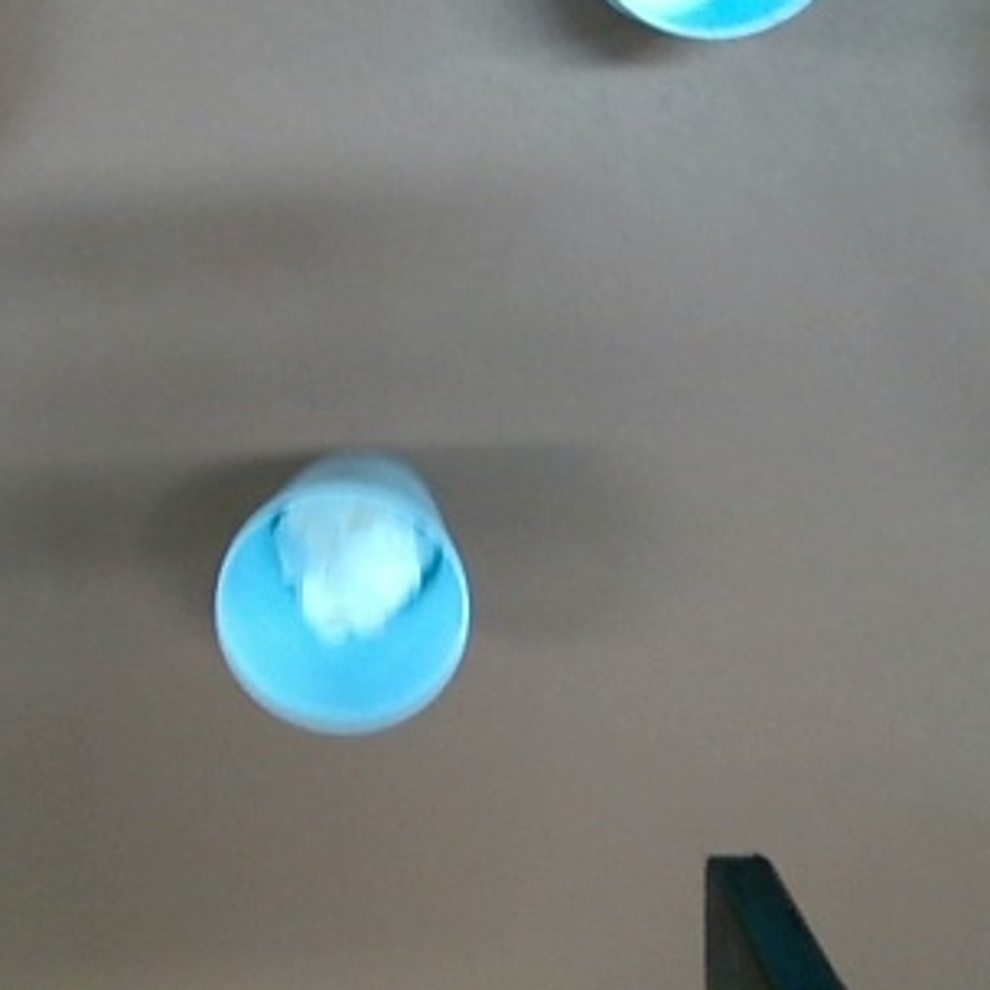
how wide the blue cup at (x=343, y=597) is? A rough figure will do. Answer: Somewhere near 83 mm.
